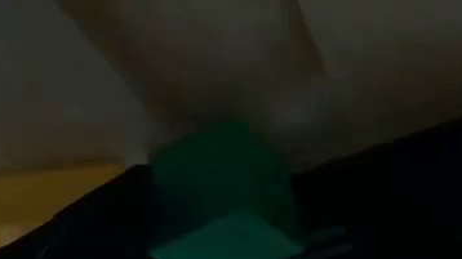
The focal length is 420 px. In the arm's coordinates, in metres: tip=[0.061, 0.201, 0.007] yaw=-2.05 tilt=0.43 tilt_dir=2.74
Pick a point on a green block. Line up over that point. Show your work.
Green block: pixel (226, 235)
Spot straight below the gripper: (253, 180)
Gap right in the image ≈ -0.008 m
Gap up in the image ≈ -0.004 m
Image right, in the arm's axes = (cos(yaw), sin(yaw)) = (cos(-2.05), sin(-2.05)) = (-0.461, -0.887)
Image up, in the arm's axes = (-sin(yaw), cos(yaw)) = (0.887, -0.461)
Move = gap right · image right + gap up · image up = -0.008 · (-0.461, -0.887) + (-0.004) · (0.887, -0.461) = (0.000, 0.009) m
Goal = tip + move = (0.061, 0.201) + (0.000, 0.009) = (0.061, 0.210) m
Length of the move = √(0.000² + 0.009²) = 0.009 m
Lined up before the move (within 0.02 m)? 0.009 < 0.02, so yes
